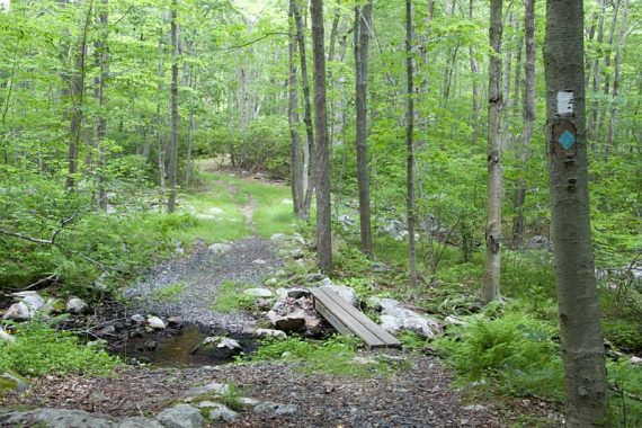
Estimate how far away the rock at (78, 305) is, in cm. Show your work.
Edges: (65, 308), (89, 308)
Real size ~ 39.1 cm
Apparent size = 89 - 65 = 24 px
Focal length ~ 510 px
Depth = focal length * real size / apparent size = 510 * 39.1 / 24 = 830.9 cm
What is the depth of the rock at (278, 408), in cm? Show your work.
Edges: (253, 407), (298, 410)
Real size ~ 35.5 cm
Apparent size = sqrt((298 - 253)**2 + (410 - 407)**2) = 45 px
Depth = focal length * real size / apparent size = 510 * 35.5 / 45 = 402.3 cm
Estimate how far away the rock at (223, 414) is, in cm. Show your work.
Edges: (208, 412), (238, 414)
Real size ~ 22.3 cm
Apparent size = sqrt((238 - 208)**2 + (414 - 412)**2) = 30 px
Depth = focal length * real size / apparent size = 510 * 22.3 / 30 = 379.1 cm
